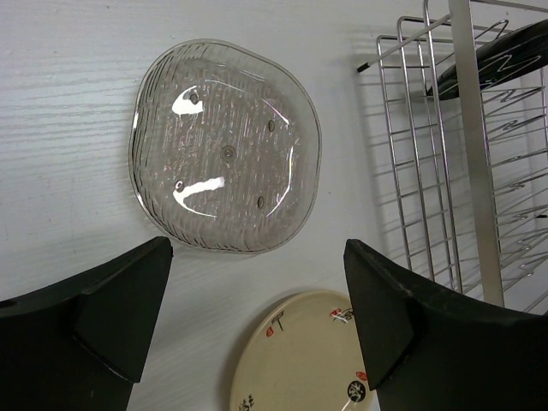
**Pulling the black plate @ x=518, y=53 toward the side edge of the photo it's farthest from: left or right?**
Left

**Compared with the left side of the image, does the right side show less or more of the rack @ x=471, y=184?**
More

